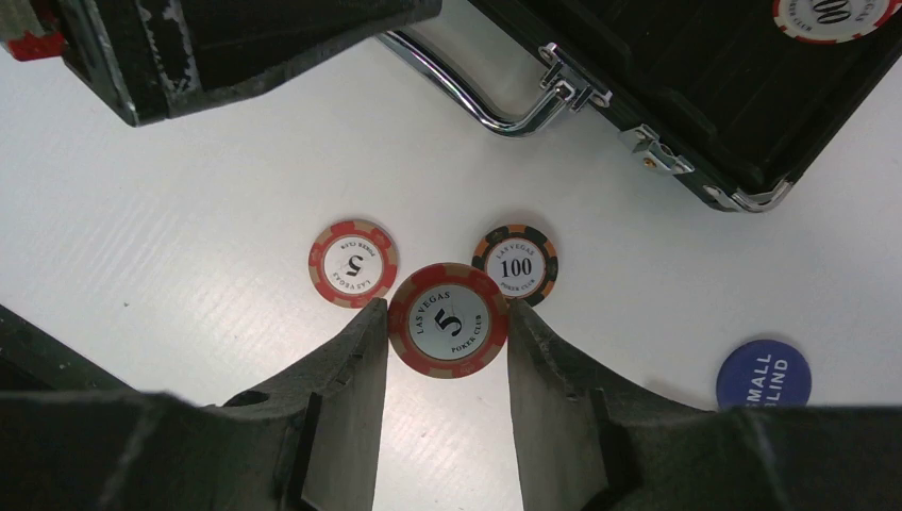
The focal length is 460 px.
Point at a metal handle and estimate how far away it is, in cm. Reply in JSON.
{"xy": [568, 89], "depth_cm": 17.9}
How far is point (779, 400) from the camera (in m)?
0.230
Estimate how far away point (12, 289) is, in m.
0.204
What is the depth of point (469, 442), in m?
0.225
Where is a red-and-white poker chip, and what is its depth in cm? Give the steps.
Location: (449, 306)
Edges: (448, 263), (448, 378)
Apparent span = 378 - 263 = 115 px
Actual span ≈ 3.9 cm
Distance from the camera = focal length * actual span / apparent span = 460 * 3.9 / 115 = 15.6 cm
